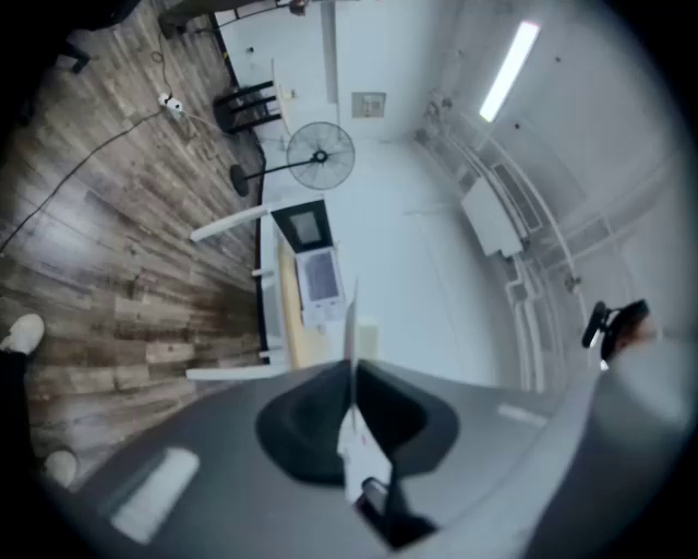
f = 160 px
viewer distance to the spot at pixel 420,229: 1.966 m
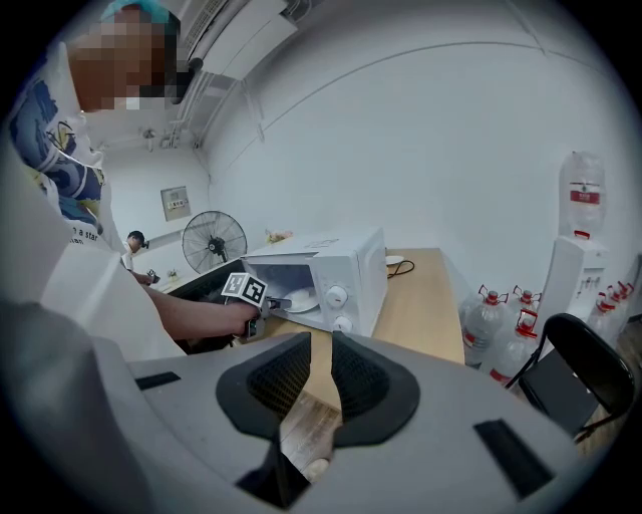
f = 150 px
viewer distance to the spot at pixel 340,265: 0.260 m
